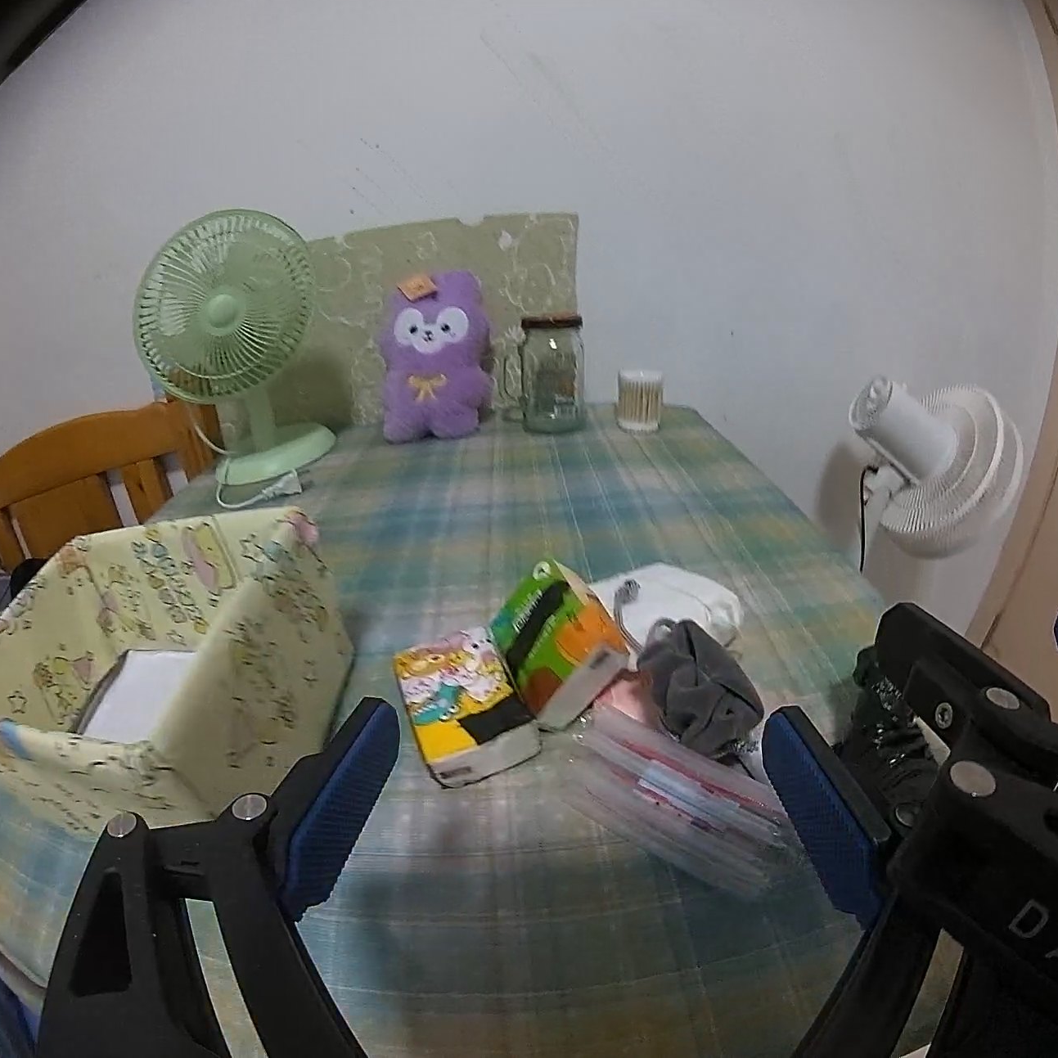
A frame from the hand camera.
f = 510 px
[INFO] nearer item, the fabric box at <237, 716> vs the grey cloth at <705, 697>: the fabric box
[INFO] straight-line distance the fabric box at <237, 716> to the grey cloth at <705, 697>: 6.7 inches
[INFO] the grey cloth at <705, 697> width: 1.4 inches
